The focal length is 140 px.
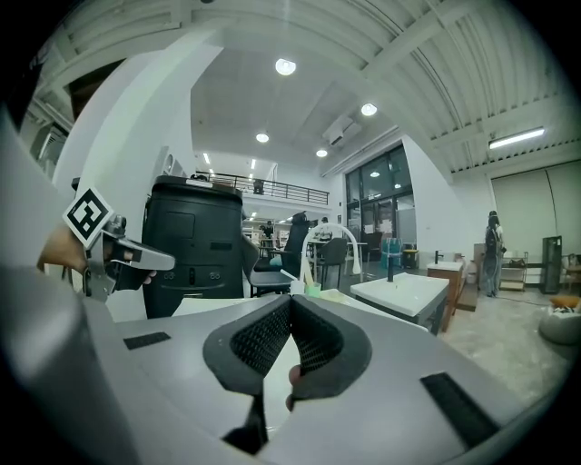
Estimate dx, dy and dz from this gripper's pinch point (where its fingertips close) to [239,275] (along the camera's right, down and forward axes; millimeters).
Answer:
(-298, 223, 655)

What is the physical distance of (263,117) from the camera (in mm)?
4453

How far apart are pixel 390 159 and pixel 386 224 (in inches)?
99.33

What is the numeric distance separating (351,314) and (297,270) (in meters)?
1.502

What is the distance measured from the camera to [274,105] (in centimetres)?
392.2

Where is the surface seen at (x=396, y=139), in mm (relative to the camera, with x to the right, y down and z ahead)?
(3674, -3126, 3555)

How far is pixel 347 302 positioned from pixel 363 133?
6395 millimetres

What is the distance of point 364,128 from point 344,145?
3.857 ft

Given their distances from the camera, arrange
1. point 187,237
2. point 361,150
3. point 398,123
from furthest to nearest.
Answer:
point 361,150 > point 398,123 > point 187,237

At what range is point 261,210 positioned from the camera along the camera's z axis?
6232 millimetres

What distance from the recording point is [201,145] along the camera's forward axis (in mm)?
4842

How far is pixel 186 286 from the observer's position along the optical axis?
55.5 cm

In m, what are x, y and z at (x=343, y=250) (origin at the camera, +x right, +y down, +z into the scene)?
(0.795, 0.316, 1.967)

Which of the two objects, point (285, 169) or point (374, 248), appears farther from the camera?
point (285, 169)

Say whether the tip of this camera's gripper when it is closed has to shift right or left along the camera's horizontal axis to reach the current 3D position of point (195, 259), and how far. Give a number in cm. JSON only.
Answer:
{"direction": "left", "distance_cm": 46.6}

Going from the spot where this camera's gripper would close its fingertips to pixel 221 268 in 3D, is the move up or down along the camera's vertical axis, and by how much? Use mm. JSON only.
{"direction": "down", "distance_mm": 158}

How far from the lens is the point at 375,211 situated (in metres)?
4.886

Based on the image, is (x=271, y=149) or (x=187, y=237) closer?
(x=187, y=237)

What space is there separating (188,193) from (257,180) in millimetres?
6191

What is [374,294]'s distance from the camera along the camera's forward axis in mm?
625

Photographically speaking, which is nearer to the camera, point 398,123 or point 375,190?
point 398,123

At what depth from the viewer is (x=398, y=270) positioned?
3.034m

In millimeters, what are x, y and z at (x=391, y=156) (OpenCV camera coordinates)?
(3837, -2755, 4152)

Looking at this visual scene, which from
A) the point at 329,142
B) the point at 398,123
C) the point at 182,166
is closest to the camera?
the point at 182,166

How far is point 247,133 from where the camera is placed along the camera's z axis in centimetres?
509.9

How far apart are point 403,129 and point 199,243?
19.986 feet

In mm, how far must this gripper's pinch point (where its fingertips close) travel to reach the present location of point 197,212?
704
